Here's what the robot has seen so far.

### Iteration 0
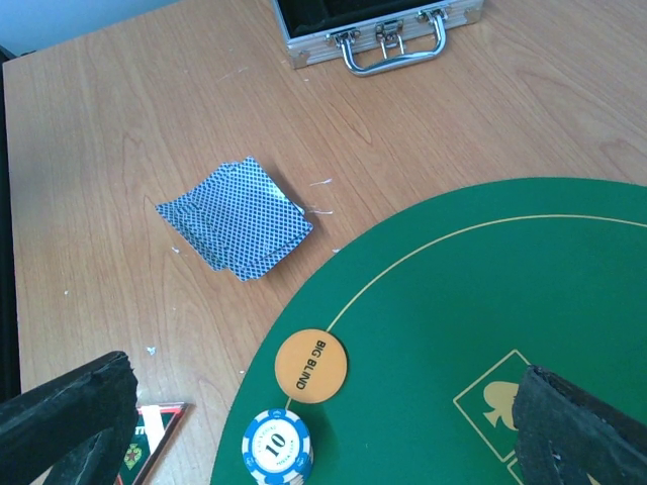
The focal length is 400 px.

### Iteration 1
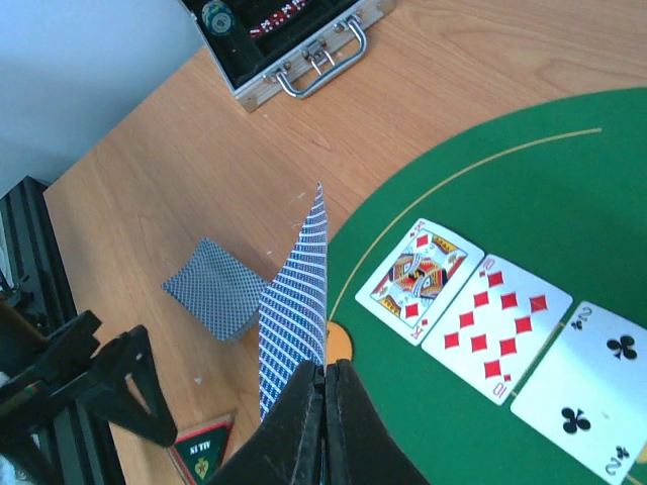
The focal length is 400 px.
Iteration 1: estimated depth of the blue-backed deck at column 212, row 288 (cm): 35.2
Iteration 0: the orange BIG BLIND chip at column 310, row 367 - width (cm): 5.0
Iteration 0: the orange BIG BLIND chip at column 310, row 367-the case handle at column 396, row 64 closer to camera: orange BIG BLIND chip
